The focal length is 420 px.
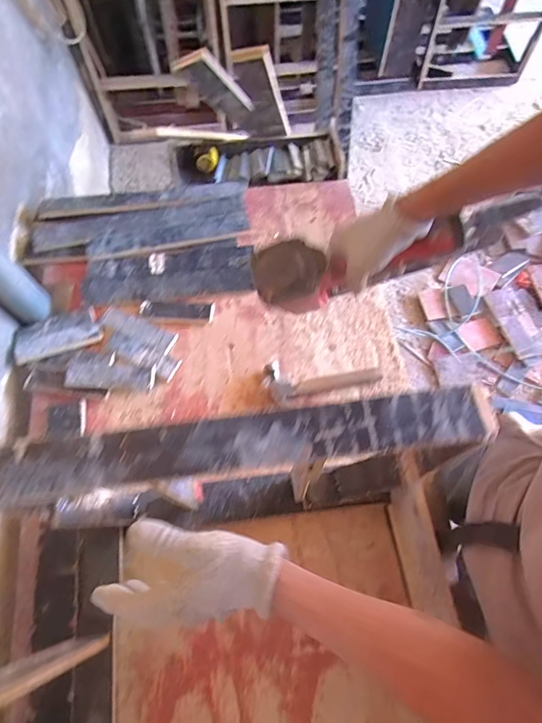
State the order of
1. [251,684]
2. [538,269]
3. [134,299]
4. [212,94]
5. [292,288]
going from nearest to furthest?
[292,288]
[251,684]
[212,94]
[134,299]
[538,269]

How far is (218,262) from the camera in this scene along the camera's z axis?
992 mm

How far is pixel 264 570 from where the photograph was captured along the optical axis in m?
0.35

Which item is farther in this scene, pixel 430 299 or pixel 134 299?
pixel 430 299

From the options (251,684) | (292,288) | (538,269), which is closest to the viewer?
(292,288)

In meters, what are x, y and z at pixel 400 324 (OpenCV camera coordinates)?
(0.526, -0.151, 1.707)

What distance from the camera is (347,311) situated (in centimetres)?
96.2

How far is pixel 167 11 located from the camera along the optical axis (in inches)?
65.93

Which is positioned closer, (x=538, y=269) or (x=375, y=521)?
(x=375, y=521)

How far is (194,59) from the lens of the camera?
701mm

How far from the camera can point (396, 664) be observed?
331mm

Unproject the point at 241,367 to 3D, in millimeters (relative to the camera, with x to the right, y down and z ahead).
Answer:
(-63, 14, 905)

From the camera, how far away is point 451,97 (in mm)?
2110

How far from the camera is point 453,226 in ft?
1.56

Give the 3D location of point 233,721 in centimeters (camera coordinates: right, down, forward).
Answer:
(-5.9, 57.2, 65.3)

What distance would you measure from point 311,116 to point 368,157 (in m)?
0.33

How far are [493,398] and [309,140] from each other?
1123 mm

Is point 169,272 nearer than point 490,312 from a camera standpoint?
Yes

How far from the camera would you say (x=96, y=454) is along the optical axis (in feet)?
1.40

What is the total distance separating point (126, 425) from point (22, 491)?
434mm

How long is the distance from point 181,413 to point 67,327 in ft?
1.05

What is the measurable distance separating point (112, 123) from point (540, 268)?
1.96 m

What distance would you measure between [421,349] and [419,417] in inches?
50.69
